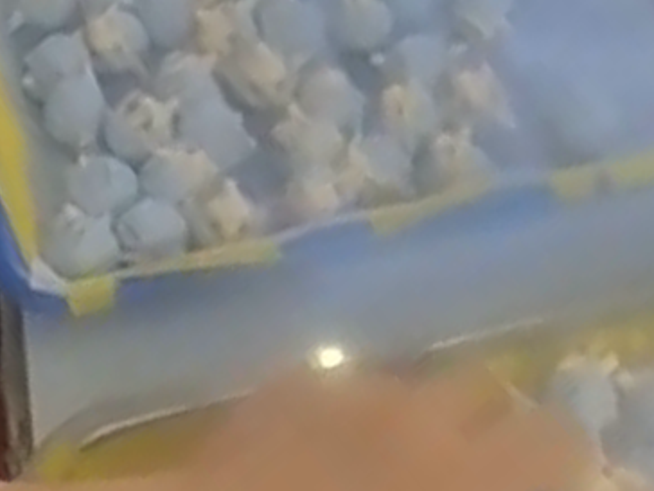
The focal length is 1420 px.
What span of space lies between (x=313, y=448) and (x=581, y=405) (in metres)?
0.129

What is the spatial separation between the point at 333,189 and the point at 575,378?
108 mm

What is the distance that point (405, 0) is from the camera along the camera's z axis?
593mm

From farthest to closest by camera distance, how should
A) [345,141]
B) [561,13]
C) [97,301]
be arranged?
[561,13] → [345,141] → [97,301]

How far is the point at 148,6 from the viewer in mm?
588

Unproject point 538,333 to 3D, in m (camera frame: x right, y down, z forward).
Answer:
(0.071, 0.029, 0.492)

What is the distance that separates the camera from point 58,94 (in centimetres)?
55.2

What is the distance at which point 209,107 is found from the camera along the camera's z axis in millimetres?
554

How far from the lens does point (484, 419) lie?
395mm

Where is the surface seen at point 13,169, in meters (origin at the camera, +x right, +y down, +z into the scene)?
(-0.120, -0.029, 0.541)

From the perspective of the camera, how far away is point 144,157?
52.9 cm

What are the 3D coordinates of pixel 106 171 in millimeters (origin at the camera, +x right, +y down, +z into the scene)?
(-81, -27, 520)

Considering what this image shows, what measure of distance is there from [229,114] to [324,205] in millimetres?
71

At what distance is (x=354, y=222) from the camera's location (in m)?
0.502

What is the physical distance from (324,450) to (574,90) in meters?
0.247

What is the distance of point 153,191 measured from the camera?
51.6 cm

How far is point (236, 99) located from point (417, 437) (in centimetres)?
21.7

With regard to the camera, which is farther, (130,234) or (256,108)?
(256,108)

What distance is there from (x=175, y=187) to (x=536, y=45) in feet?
0.559

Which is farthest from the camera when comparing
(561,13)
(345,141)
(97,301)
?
(561,13)

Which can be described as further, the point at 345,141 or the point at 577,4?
the point at 577,4

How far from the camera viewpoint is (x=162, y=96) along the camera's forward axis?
548 millimetres
